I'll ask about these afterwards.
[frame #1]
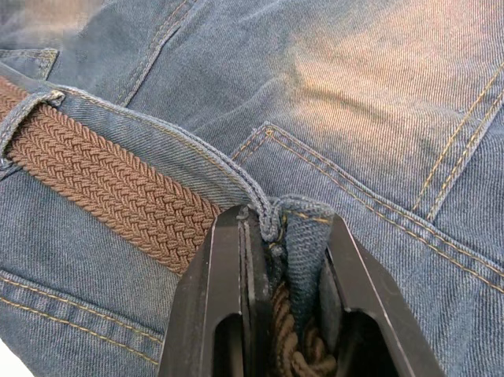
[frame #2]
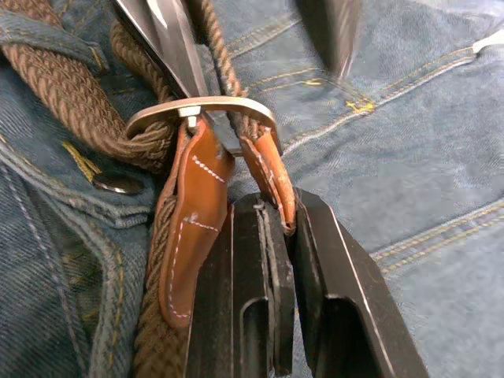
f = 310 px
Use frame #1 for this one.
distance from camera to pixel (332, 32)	18.0 cm.
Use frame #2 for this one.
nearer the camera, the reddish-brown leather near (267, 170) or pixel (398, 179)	The reddish-brown leather near (267, 170).
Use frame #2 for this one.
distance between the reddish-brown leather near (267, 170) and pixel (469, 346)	12.0 cm.
